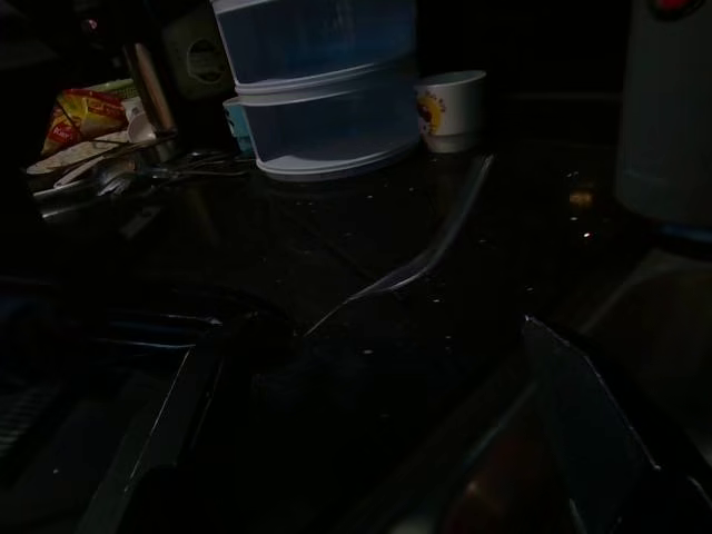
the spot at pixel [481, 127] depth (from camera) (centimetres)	53.7
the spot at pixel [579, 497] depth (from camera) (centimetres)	7.8
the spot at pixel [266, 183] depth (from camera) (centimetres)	57.7
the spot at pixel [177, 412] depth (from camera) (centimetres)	7.3
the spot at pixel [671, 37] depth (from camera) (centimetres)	28.1
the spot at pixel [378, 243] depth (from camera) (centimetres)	37.3
